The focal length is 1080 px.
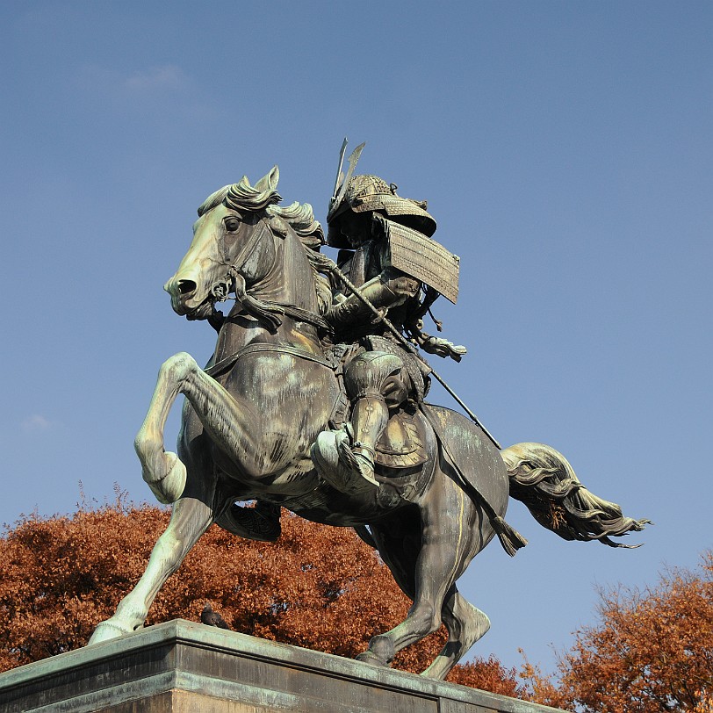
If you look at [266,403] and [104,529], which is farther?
[104,529]

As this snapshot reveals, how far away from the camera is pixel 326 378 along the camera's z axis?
759 centimetres

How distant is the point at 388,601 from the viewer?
75.8ft

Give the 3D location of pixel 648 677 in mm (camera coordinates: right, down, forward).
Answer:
(7154, 7864, 26469)

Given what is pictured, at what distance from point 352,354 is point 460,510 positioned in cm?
142

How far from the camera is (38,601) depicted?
2283 cm

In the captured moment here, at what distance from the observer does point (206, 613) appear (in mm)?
6484

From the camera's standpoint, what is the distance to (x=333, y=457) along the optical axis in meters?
7.05

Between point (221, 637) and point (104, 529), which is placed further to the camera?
point (104, 529)

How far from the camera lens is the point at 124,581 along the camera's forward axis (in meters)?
22.3

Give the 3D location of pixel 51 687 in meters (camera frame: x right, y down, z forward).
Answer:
(-1.64, 1.77, 5.80)

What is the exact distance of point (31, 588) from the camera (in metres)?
22.7

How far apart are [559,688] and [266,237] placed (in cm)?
2275

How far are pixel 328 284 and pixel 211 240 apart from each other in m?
1.20

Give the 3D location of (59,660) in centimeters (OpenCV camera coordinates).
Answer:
(-160, 164, 581)

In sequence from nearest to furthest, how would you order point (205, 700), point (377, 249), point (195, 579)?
point (205, 700) < point (377, 249) < point (195, 579)

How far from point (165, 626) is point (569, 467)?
4686 millimetres

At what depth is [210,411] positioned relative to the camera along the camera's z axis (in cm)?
681

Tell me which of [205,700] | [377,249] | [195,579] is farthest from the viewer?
[195,579]

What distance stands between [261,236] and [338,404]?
1.34 metres

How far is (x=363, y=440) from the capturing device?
7.30 m

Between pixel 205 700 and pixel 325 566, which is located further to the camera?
pixel 325 566

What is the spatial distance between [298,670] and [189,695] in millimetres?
853
